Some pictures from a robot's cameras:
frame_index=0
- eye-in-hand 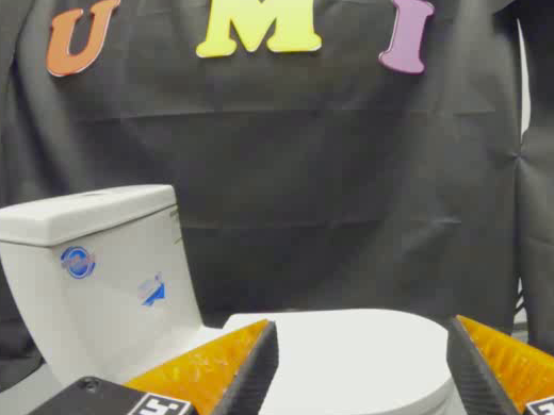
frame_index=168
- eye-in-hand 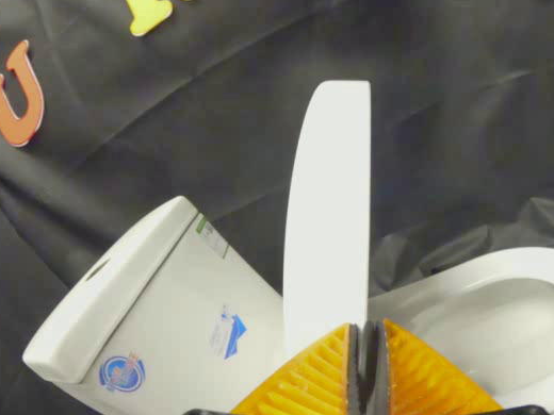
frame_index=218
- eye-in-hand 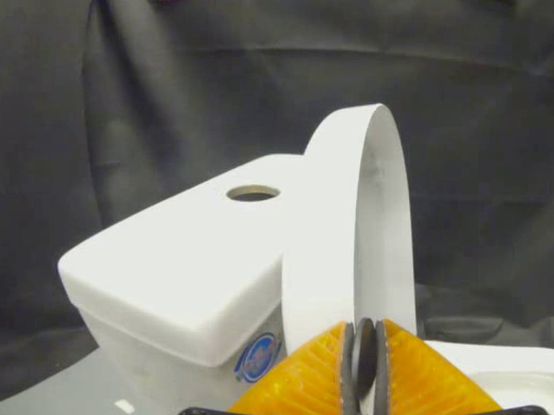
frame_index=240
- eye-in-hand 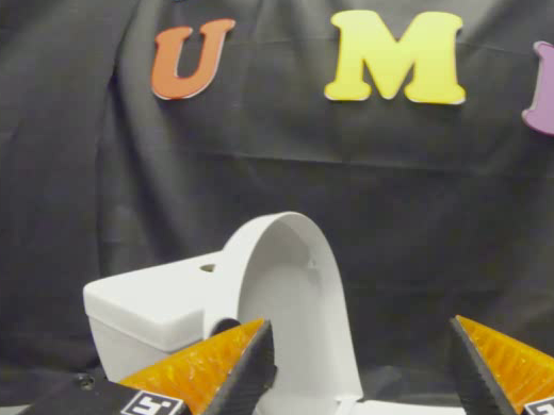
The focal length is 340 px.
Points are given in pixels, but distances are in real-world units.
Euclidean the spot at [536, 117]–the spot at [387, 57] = 0.430 metres
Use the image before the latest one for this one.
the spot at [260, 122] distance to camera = 0.876 metres
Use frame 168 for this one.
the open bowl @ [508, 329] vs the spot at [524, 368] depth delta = 0.063 metres
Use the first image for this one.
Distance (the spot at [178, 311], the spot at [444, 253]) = 0.813 metres
